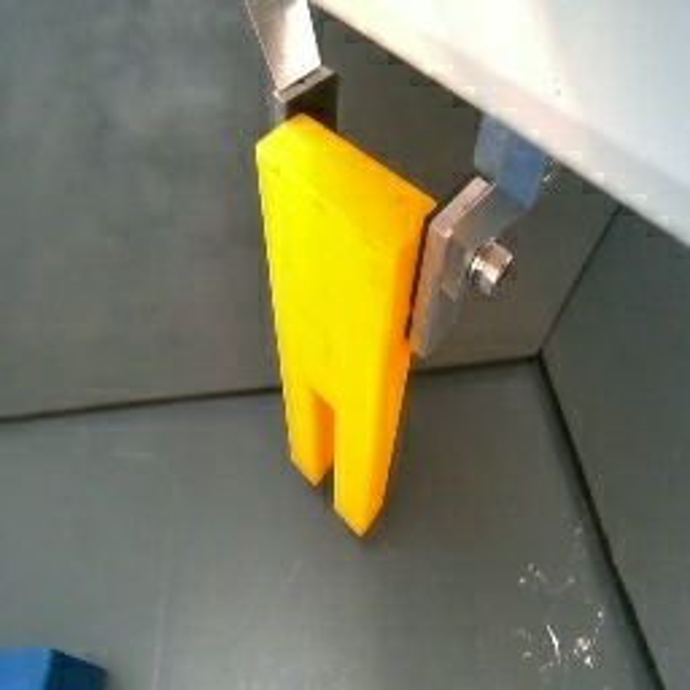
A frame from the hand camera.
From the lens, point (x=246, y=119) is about 0.261 m away.
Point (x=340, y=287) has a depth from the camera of 0.129 m.
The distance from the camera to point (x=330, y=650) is 0.219 m.
